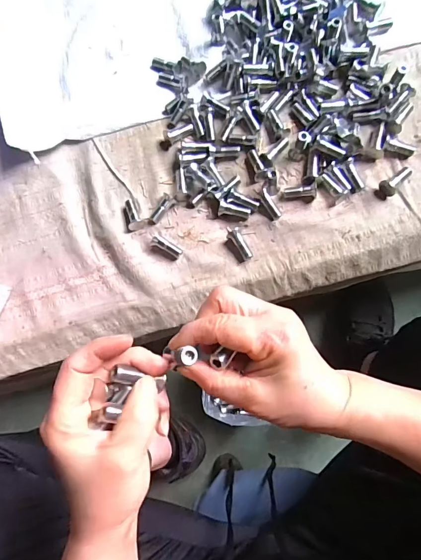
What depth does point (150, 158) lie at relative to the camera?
0.459m

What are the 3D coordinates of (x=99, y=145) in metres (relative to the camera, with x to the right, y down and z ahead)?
(-0.137, -0.166, 0.470)

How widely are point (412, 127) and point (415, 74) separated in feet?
0.220

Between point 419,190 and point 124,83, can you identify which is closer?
point 419,190

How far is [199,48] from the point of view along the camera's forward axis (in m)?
0.475

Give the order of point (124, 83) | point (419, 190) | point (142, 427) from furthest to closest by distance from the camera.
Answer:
point (124, 83)
point (419, 190)
point (142, 427)

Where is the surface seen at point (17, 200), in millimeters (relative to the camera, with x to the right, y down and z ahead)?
(-237, -97, 467)

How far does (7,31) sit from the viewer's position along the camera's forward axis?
1.634ft

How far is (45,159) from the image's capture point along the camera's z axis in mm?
473

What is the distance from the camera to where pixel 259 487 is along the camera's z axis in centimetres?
50.6

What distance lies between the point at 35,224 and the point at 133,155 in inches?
5.71

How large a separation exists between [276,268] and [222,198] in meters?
0.099

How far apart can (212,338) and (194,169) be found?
26.2 cm

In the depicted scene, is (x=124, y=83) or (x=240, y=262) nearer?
(x=240, y=262)

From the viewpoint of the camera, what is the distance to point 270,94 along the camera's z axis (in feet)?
1.470

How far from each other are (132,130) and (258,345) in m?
0.350

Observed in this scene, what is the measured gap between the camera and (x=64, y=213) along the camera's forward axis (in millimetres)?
459

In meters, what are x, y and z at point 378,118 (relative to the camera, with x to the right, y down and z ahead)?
(0.187, -0.180, 0.424)

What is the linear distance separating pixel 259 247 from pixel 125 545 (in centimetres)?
29.4

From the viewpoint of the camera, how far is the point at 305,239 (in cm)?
41.7

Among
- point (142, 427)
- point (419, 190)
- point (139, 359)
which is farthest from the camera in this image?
point (419, 190)

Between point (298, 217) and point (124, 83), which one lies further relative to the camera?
point (124, 83)

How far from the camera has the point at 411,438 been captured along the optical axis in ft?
0.780
